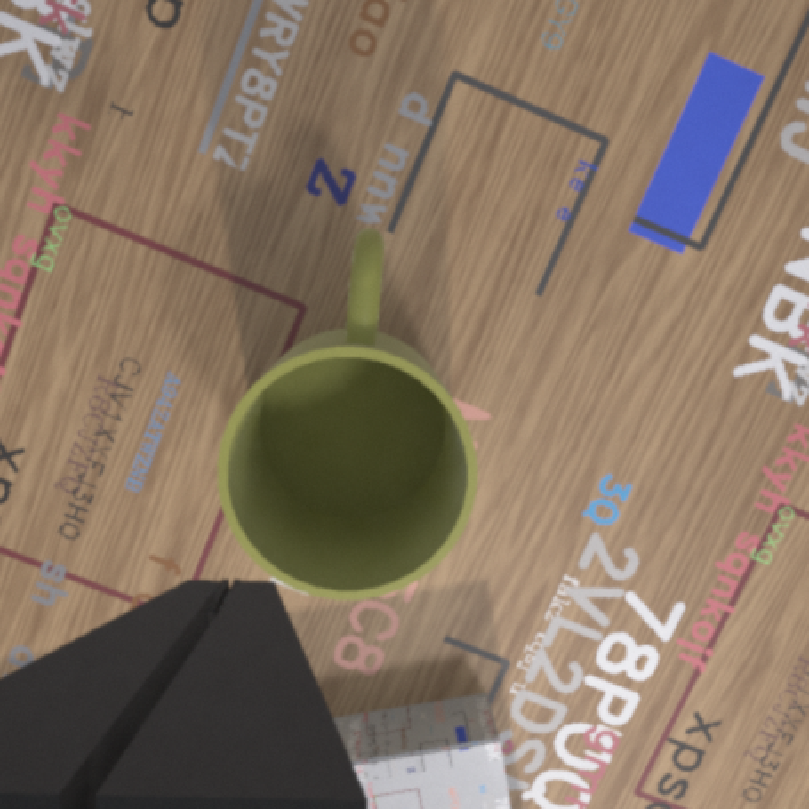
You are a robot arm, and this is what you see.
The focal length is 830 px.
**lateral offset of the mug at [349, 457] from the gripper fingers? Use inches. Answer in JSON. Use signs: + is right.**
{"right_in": 0.6}

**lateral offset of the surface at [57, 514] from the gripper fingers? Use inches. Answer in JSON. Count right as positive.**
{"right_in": -4.1}

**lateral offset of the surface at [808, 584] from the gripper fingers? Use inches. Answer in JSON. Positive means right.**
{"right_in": 8.1}

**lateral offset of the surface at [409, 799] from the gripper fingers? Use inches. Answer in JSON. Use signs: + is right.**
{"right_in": 1.6}

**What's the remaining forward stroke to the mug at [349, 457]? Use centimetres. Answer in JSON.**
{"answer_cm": 16.4}

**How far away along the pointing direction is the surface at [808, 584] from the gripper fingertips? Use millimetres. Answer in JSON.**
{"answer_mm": 172}

